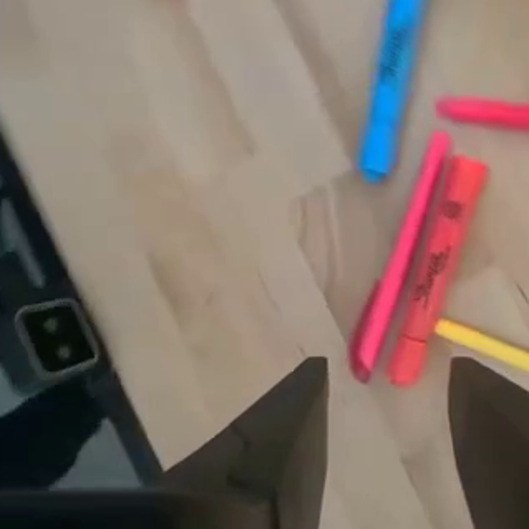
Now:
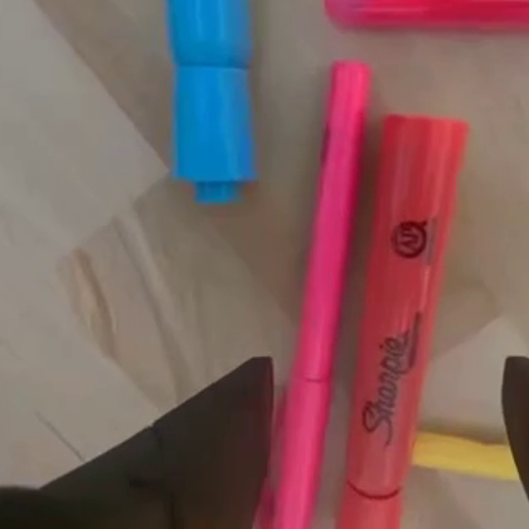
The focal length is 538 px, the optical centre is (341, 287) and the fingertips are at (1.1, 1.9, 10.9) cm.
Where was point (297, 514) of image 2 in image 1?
[372, 348]
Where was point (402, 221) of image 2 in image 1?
[449, 200]
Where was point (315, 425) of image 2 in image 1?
[392, 299]
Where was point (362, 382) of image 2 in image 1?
[418, 275]
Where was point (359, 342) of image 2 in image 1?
[421, 258]
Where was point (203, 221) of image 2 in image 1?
[361, 192]
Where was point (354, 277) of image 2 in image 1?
[426, 228]
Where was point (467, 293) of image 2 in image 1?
[479, 249]
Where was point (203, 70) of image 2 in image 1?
[379, 126]
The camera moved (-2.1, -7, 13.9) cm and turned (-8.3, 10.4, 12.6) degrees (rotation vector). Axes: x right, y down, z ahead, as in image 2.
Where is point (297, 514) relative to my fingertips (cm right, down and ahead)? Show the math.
In image 1: (372, 348)
Lens distortion: small
Corrected for the turn = (372, 348) rotated by (8.3, -10.4, -12.6) degrees = (279, 273)
Parallax in y = 273 - 514 = -241 px
Pixels from centre = 273 - 287 = -14 px
Depth = (focal length * move down - pixels from centre * move ahead) / parallax = (538 * (-7) - (-14) * 13.9) / (-241) = (-3766 - (-194.6)) / (-241) = -3571.4 / (-241) = 14.8 cm
Right of the camera = (x - centre x) * depth / focal length = (297 - 341) * 14.8 / 538 = -1.2 cm
Down from the camera = (y - centre y) * depth / focal length = (514 - 287) * 14.8 / 538 = 6.2 cm
Offset = (right, down, depth) - fingertips = (-1.2, 6.2, 14.8) - (1.1, 1.9, 10.9) = (-2.3, 4.3, 3.9) cm
If I closed now, would that point be between the fingertips? no
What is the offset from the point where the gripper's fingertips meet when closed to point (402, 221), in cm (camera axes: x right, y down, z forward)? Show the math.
In image 1: (449, 200)
Lens distortion: small
Corrected for the turn = (449, 200) rotated by (8.3, -10.4, -12.6) degrees = (322, 109)
Parallax in y = 109 - 221 = -112 px
Pixels from centre = 109 - 287 = -178 px
Depth = (focal length * move down - pixels from centre * move ahead) / parallax = (538 * (-7) - (-178) * 13.9) / (-112) = (-3766 - (-2474.2)) / (-112) = -1291.8 / (-112) = 11.5 cm
Right of the camera = (x - centre x) * depth / focal length = (402 - 341) * 11.5 / 538 = 1.3 cm
Down from the camera = (y - centre y) * depth / focal length = (221 - 287) * 11.5 / 538 = -1.4 cm
Offset = (right, down, depth) - fingertips = (1.3, -1.4, 11.5) - (1.1, 1.9, 10.9) = (0.2, -3.3, 0.6) cm
If I closed now, would that point be between the fingertips? no
